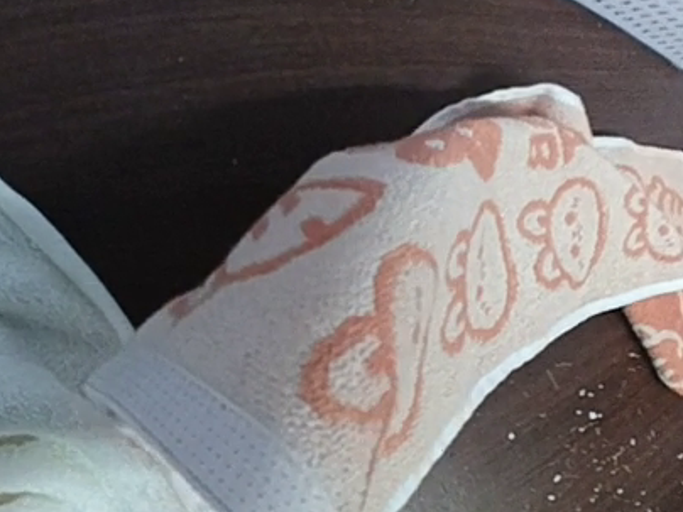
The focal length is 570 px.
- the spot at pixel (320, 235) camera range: 12.8 cm
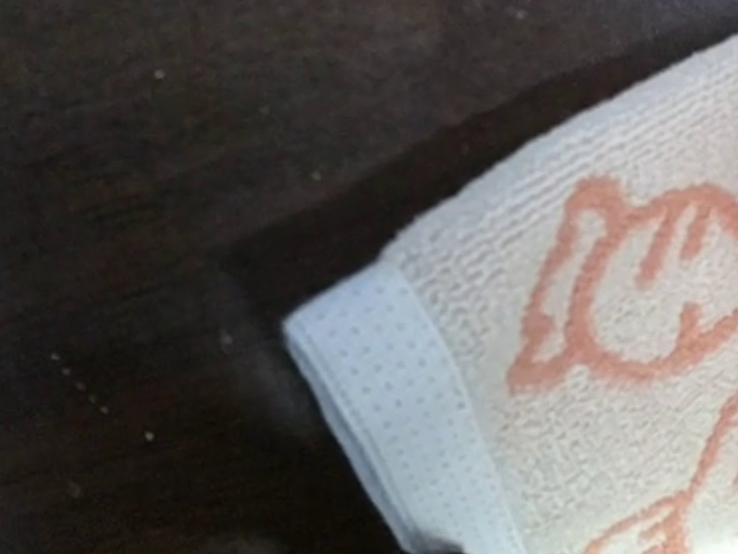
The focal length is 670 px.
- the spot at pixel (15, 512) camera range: 8.2 cm
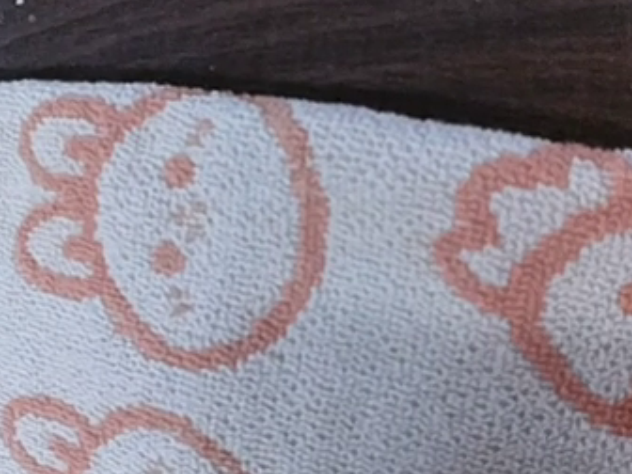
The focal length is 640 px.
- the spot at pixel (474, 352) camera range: 8.8 cm
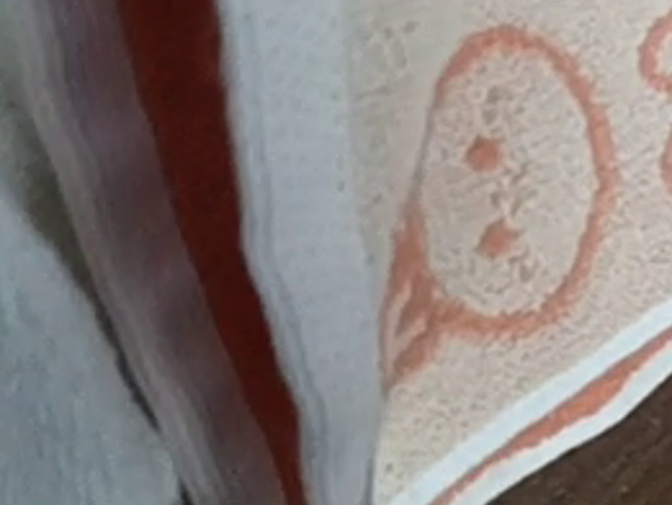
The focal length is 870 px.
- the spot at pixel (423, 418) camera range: 12.7 cm
